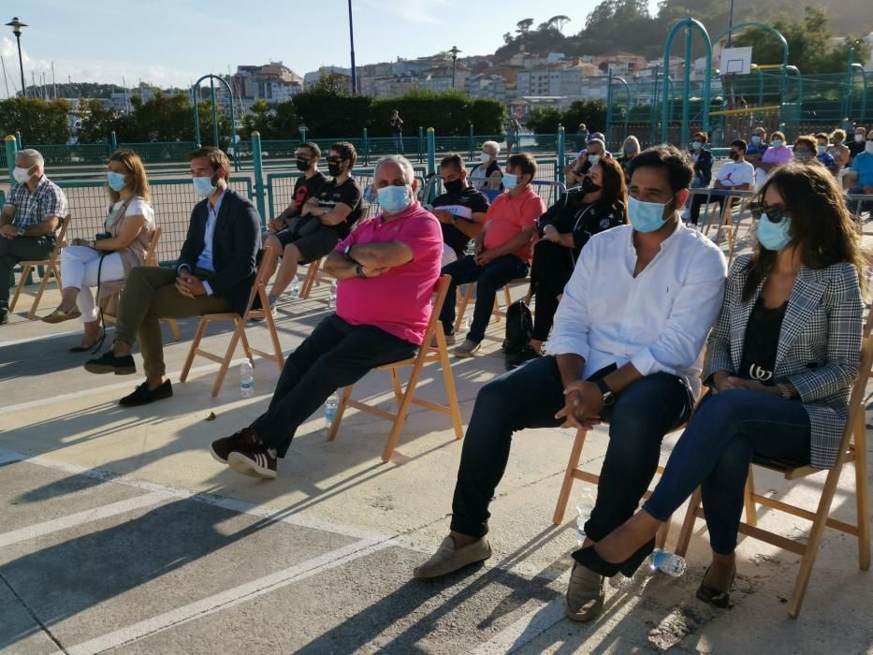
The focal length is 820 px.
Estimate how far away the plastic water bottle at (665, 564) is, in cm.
313.9
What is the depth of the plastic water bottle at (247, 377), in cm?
558.2
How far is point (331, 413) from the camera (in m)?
4.949
